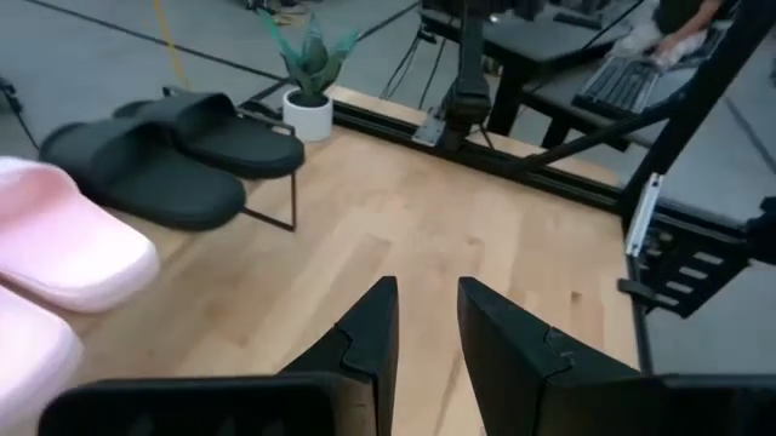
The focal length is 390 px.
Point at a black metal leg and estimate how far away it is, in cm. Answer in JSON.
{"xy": [289, 228], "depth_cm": 61.7}
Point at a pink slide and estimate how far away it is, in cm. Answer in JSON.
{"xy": [76, 256], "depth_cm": 31.3}
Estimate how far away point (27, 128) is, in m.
2.025
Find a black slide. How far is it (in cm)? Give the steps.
Location: (117, 155)
Endpoints: (48, 137), (244, 203)
Span in the image = √((244 − 48)² + (203 − 137)²) = 207 px
Physical span ≈ 21.2 cm
Distance from the camera = focal length × physical span ÷ span in the image = 390 × 21.2 ÷ 207 = 39.9 cm
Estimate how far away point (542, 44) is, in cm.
107.3
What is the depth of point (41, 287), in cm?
29.0
